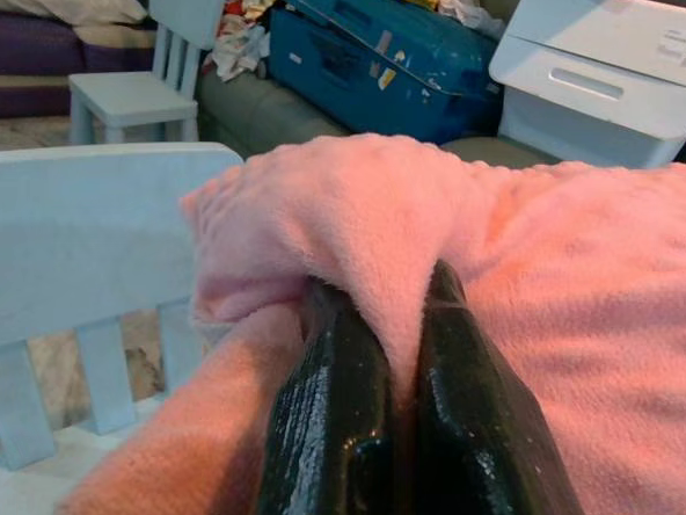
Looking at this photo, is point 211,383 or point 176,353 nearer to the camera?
point 211,383

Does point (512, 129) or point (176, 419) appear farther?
point (512, 129)

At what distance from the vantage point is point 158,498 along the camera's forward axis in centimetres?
6.4

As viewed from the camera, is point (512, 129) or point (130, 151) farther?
point (512, 129)

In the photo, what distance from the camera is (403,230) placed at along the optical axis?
7.8 centimetres

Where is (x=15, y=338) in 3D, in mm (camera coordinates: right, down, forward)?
(-327, 80, 474)

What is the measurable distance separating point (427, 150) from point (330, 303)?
0.169ft

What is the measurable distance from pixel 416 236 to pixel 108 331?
0.546 metres

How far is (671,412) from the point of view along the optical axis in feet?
0.255

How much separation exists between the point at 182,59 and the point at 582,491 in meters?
1.547

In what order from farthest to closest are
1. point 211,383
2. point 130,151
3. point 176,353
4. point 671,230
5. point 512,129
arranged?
point 512,129, point 176,353, point 130,151, point 671,230, point 211,383

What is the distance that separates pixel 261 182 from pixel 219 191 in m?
0.023

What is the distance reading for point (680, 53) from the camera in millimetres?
760

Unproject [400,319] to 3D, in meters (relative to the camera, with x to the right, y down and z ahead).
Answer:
(0.008, 0.009, 0.068)

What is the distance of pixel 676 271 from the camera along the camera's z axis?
0.327ft

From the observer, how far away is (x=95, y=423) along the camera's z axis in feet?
1.942

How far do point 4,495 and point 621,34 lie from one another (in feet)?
3.673

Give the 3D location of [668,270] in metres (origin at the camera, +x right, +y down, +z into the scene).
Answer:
(0.071, 0.003, 0.101)

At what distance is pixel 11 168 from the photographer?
0.403 m

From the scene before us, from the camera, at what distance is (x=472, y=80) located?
92.4 cm

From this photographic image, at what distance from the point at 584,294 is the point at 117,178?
0.456 metres

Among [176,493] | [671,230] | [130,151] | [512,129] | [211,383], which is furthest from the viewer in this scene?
[512,129]

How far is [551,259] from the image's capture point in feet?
0.351
